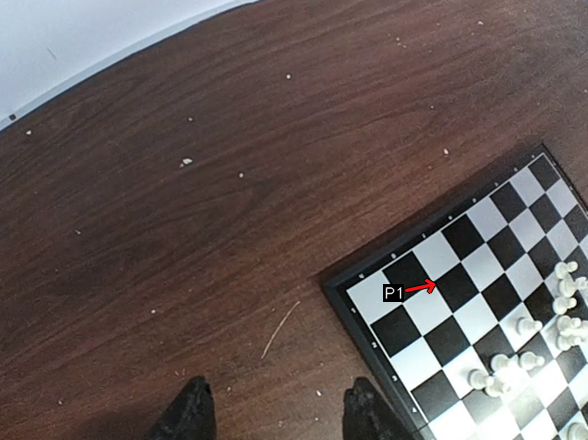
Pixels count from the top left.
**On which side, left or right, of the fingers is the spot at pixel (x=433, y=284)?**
right

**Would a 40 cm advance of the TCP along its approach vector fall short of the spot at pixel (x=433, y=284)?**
nope

